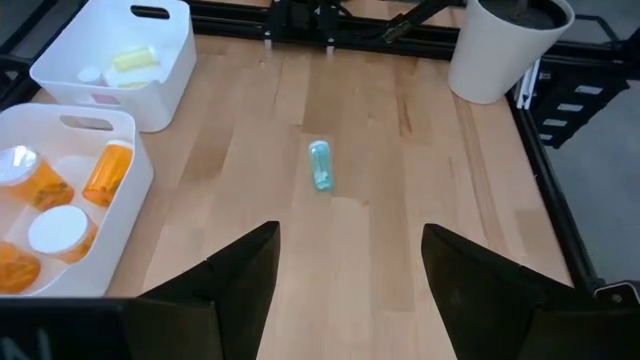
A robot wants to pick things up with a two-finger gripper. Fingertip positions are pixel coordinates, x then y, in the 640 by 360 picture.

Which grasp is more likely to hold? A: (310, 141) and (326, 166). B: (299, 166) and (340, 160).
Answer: B

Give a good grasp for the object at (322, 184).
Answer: [[305, 168], [335, 163]]

